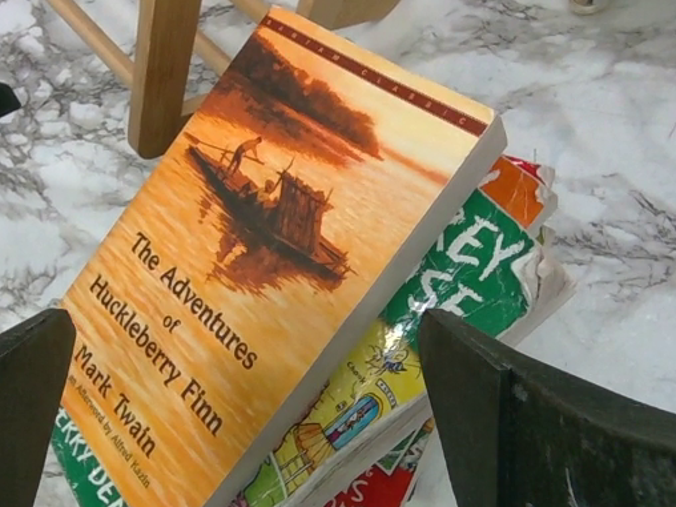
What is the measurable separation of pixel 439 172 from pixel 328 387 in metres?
0.08

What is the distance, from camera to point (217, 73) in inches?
16.42

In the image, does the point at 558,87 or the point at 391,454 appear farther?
the point at 558,87

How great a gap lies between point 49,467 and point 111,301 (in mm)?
305

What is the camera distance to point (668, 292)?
0.37 meters

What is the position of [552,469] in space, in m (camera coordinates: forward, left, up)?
(0.085, -0.030, -0.030)

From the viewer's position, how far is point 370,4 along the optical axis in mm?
405

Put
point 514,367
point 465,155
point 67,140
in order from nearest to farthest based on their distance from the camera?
point 514,367 → point 465,155 → point 67,140

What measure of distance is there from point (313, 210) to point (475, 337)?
0.09 metres

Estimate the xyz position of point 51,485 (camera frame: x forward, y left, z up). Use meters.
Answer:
(0.439, 0.231, -0.187)

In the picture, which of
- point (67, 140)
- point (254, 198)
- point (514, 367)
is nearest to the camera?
point (514, 367)

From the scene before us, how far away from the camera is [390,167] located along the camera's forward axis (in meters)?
0.18

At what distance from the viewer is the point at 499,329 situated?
0.18 meters

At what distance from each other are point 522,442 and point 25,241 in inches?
19.23

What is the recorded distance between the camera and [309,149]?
19.9cm

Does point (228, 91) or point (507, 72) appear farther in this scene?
point (507, 72)

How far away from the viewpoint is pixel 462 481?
0.400 feet

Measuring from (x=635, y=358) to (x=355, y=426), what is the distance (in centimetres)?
24.8

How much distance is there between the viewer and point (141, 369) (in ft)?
0.67

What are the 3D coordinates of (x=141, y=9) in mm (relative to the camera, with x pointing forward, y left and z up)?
(269, 95, 118)

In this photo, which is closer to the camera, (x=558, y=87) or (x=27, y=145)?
(x=558, y=87)

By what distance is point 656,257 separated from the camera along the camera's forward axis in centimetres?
37.2

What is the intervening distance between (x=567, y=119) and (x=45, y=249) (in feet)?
1.36
